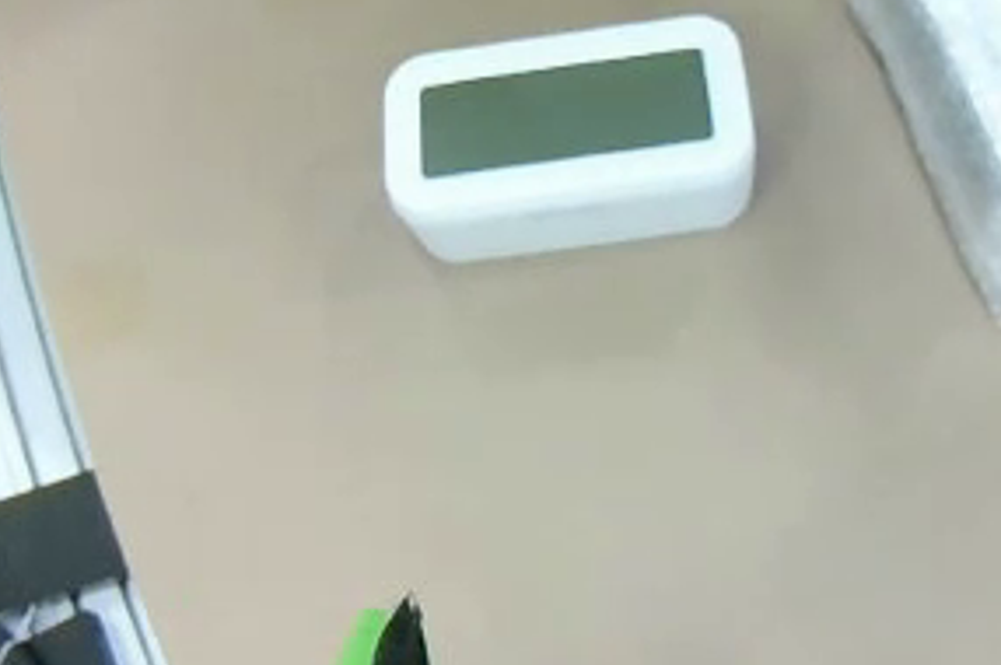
The estimated length of the bare clock is 12 centimetres.
The physical width of the bare clock comes out to 7 centimetres.
The depth of the bare clock is 42 centimetres.
